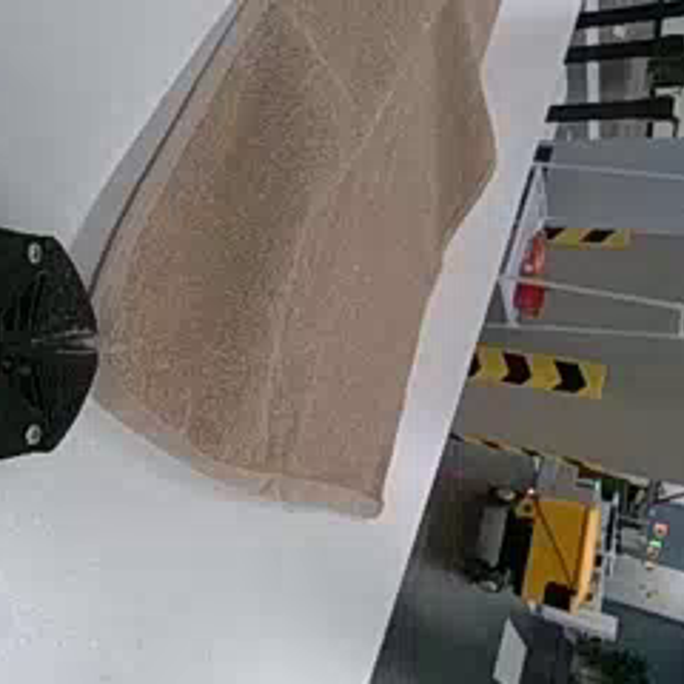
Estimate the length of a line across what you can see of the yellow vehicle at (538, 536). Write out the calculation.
Real size ≈ 71.7 cm
Opposite edges: (524, 598), (547, 498)
Size in the image = sqrt((547 - 524)^2 + (598 - 498)^2) = 103 px
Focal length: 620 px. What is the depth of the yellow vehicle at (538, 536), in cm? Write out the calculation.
Depth = focal length * real size / size in the image = 620 * 71.7 / 103 = 431.6 cm
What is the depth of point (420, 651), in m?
3.657
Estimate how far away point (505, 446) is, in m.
2.893
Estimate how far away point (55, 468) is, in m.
0.225
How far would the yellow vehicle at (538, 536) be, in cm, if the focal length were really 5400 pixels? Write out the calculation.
Depth = focal length * real size / size in the image = 5400 * 71.7 / 103 = 3759.0 cm
